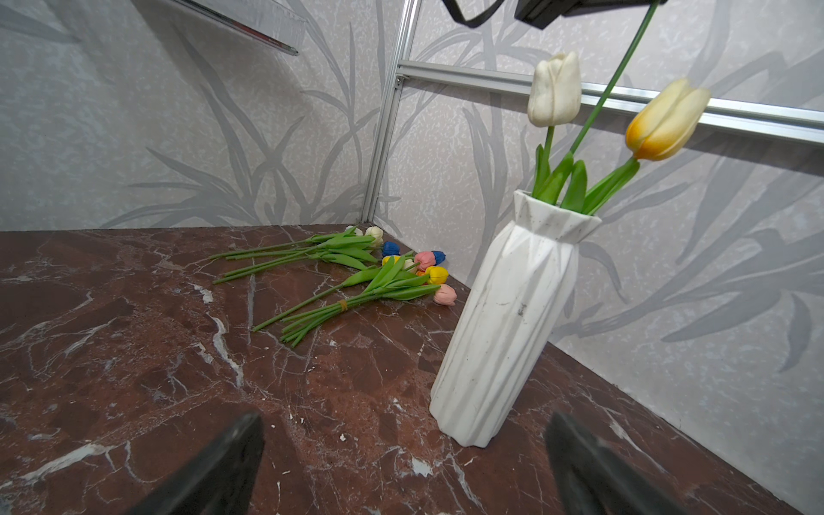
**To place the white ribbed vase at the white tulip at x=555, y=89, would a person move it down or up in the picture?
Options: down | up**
up

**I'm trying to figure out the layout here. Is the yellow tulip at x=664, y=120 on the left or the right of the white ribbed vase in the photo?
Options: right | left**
right

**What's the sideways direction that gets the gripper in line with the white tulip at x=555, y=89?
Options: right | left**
right

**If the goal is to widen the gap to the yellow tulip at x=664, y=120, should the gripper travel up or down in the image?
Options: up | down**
down

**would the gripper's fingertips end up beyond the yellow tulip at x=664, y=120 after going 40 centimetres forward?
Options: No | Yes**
Yes

